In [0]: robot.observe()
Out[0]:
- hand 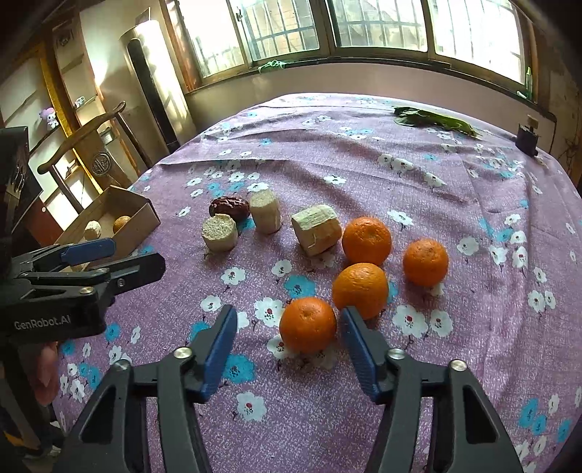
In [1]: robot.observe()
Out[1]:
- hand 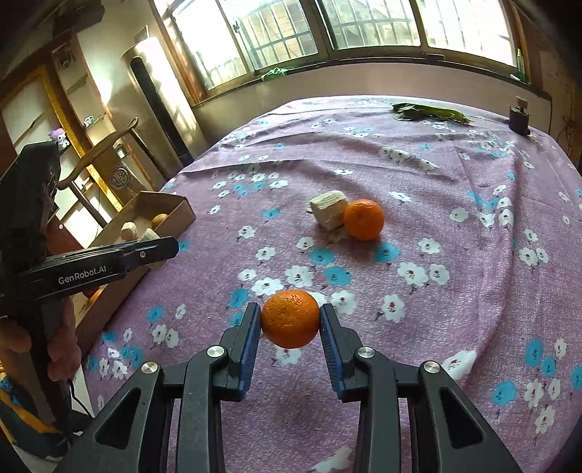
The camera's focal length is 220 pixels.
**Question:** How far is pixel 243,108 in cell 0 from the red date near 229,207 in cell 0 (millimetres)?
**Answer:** 1655 mm

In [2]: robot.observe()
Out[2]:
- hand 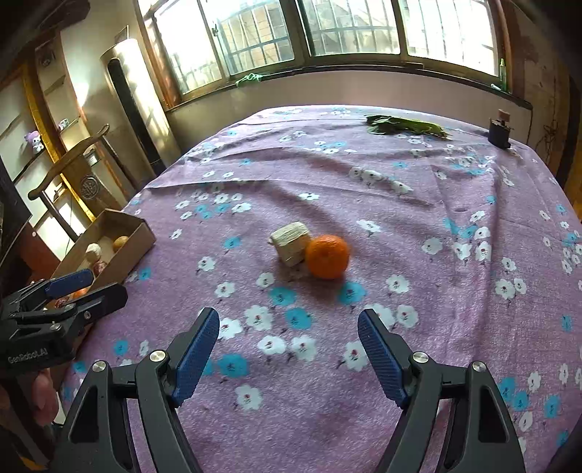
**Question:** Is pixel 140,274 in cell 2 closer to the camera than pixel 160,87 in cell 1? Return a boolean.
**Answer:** True

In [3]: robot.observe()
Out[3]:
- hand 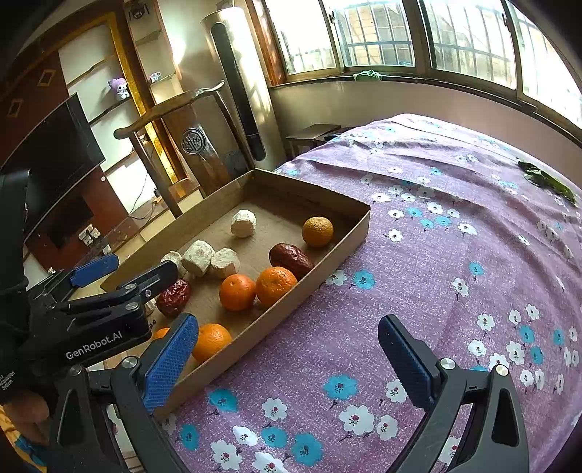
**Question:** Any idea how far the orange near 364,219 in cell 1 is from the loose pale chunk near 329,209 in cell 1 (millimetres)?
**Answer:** 33 mm

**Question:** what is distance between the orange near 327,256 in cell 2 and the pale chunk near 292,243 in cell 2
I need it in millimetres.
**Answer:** 32 mm

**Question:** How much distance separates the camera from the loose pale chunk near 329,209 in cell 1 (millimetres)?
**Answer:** 198 mm

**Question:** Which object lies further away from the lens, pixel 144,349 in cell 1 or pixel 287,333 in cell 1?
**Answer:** Pixel 144,349 in cell 1

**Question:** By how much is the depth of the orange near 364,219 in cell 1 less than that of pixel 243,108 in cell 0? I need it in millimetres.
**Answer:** 1265 mm

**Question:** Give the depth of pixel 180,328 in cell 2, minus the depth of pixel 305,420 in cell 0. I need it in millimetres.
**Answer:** 84 mm

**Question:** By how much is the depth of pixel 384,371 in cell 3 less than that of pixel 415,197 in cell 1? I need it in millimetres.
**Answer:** 70 mm

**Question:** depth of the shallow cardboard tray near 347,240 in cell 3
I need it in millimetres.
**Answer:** 198 mm

